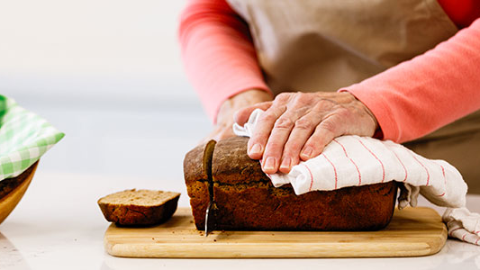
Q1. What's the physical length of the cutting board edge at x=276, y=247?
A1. Around 0.37 meters long.

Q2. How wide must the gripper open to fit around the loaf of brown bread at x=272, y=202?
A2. roughly 0.11 meters

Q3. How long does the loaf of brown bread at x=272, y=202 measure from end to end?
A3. It comes to about 0.24 meters.

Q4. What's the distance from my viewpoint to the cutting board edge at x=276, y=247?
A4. The depth is 1.17 meters.

